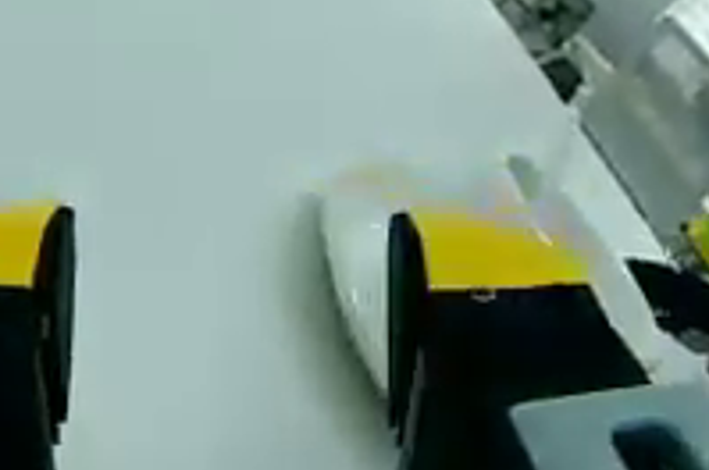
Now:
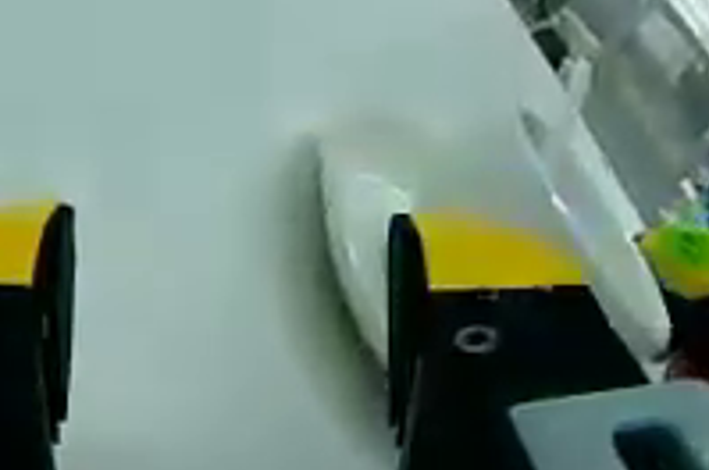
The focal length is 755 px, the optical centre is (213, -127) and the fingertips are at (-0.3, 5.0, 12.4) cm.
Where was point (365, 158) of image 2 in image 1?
[364, 199]
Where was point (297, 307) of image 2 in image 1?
[302, 345]
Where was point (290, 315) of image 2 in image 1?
[295, 351]
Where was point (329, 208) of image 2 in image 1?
[332, 253]
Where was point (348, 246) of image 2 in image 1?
[351, 289]
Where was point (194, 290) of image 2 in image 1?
[202, 331]
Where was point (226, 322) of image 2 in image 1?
[230, 353]
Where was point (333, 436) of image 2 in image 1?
[337, 460]
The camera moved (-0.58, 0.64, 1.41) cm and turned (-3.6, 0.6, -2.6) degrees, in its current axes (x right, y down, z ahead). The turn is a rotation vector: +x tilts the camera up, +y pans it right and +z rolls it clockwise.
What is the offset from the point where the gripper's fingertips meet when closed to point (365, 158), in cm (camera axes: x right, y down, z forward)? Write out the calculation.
Match in image 1: (364, 199)
Lens distortion: too large to triangulate
Depth: about 25.9 cm
Right of the camera: about 5.6 cm
Down from the camera: about 10.4 cm
From the fingertips = (right, down, depth) - fingertips = (5.6, 10.4, 25.9) - (-0.3, 5.0, 12.4) = (5.9, 5.4, 13.5) cm
Would the fingertips close on that exact spot? no
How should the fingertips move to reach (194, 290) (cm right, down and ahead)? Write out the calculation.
Match in image 1: (202, 331)
Lens distortion: too large to triangulate
Depth: about 16.3 cm
Right of the camera: about -0.5 cm
Down from the camera: about 10.1 cm
From the fingertips = (right, down, depth) - fingertips = (-0.5, 10.1, 16.3) - (-0.3, 5.0, 12.4) = (-0.2, 5.1, 3.9) cm
Would the fingertips close on that exact spot? no
